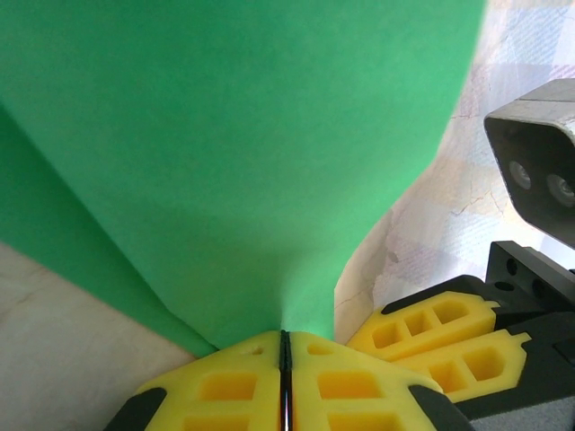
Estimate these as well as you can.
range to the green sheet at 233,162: 0.067m
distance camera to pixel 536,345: 0.097m
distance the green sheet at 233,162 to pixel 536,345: 0.097m
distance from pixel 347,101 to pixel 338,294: 0.060m
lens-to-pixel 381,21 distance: 0.084m
